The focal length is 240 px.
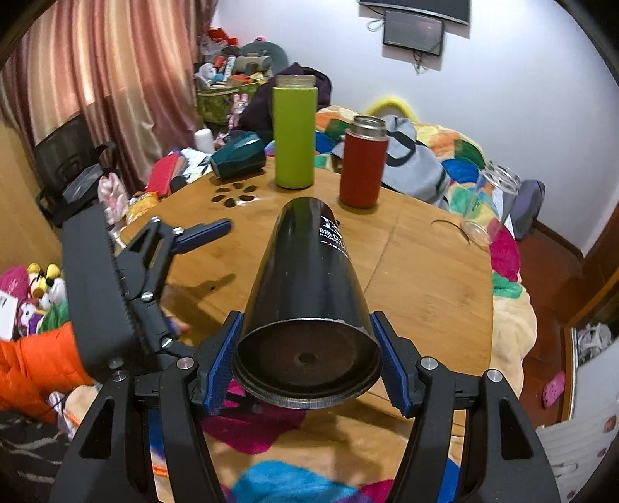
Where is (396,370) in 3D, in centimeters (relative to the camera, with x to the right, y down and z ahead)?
(3.4, 4.1, 7.5)

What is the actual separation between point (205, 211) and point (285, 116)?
18.2 cm

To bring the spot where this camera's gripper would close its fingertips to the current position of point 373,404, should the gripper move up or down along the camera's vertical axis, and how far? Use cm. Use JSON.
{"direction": "down", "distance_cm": 8.3}

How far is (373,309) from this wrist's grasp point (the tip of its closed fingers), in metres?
0.12

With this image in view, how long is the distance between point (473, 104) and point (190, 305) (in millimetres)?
1879

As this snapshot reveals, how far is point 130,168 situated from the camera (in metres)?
1.36

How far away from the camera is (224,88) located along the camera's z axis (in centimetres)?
141.7

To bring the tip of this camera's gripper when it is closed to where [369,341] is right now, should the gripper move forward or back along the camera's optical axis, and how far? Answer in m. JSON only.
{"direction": "back", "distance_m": 0.038}

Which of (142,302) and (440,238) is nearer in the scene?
(142,302)

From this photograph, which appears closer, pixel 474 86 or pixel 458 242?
pixel 458 242

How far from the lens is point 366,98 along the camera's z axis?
147.5cm

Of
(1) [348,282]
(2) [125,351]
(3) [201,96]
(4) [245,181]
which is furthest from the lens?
(3) [201,96]

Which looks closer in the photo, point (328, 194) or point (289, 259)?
point (289, 259)

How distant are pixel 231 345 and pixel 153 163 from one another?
6.439 feet

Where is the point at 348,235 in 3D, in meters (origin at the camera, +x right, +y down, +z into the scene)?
(0.056, -0.028, 0.298)

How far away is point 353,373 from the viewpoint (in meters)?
0.10

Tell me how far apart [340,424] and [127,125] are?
77.85 inches

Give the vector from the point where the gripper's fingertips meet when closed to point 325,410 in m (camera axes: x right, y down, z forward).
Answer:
(0.020, 0.111, 0.067)

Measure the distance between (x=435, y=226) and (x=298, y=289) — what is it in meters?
0.31

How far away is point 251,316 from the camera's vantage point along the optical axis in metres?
0.10

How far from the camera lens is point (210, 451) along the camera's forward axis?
5.56 inches

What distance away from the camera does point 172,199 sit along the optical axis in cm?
35.9

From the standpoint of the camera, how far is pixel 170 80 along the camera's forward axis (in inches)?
48.94

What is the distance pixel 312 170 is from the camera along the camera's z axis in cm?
36.5

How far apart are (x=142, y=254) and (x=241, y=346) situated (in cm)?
12.7

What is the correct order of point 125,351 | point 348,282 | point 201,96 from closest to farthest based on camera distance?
point 125,351, point 348,282, point 201,96

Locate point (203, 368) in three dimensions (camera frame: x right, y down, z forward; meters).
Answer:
(-0.036, 0.040, 0.074)
